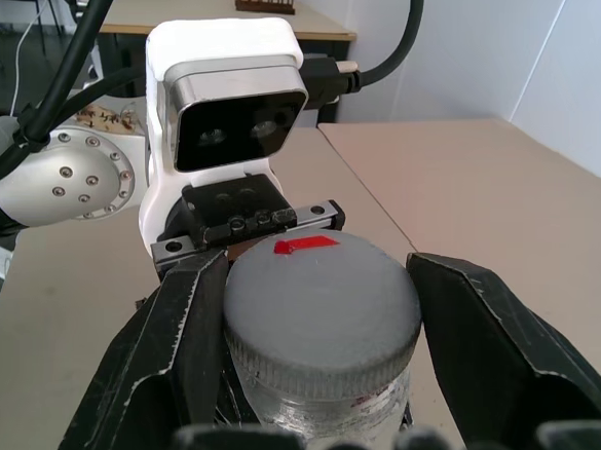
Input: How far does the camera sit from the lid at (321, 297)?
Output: ~93 mm
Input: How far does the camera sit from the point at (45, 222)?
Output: ~210 mm
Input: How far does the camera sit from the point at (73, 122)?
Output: ~192 mm
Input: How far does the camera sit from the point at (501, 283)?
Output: ~75 mm
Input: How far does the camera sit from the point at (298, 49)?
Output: ~121 mm
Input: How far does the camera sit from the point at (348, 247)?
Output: ~110 mm
